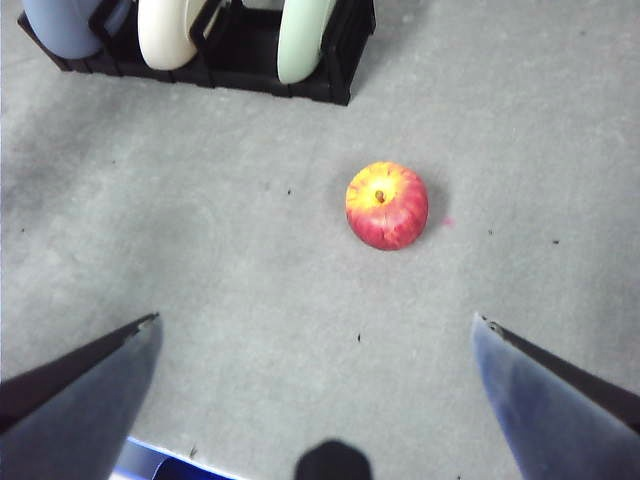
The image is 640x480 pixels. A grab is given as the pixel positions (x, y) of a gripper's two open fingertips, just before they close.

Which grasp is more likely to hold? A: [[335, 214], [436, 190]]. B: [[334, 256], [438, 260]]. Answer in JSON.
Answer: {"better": "A", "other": "slips"}

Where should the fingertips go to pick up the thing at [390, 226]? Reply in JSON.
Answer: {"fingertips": [[336, 219], [440, 204]]}

